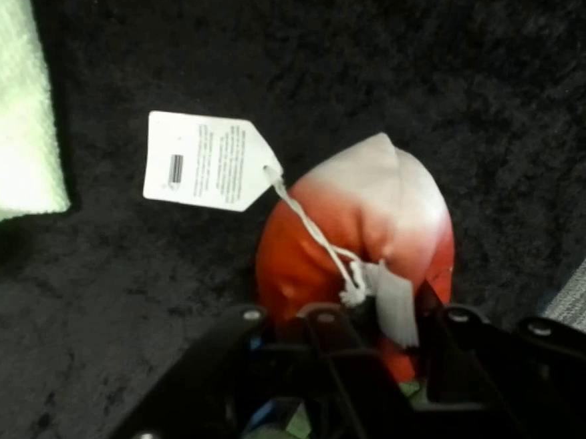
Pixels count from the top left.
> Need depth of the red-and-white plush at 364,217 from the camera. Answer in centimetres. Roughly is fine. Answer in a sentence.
The red-and-white plush at 364,217 lies at roughly 14 centimetres from the camera.
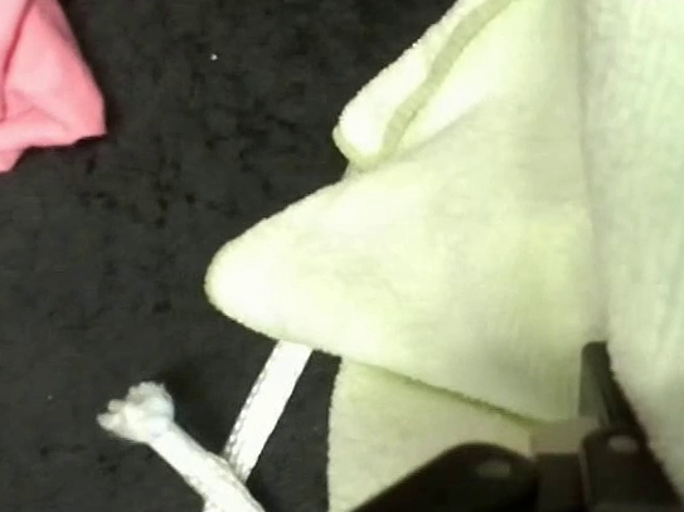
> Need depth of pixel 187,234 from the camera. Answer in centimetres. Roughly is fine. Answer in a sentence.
Pixel 187,234 lies at roughly 35 centimetres from the camera.
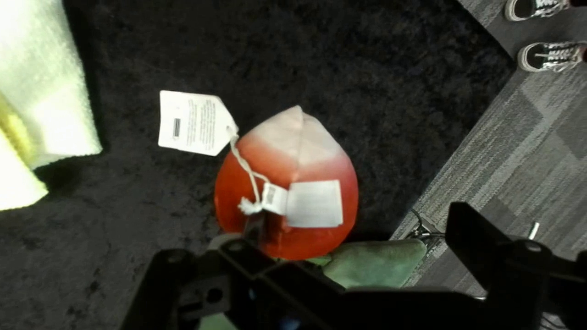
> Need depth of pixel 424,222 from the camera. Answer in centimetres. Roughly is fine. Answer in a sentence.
Pixel 424,222 lies at roughly 132 centimetres from the camera.
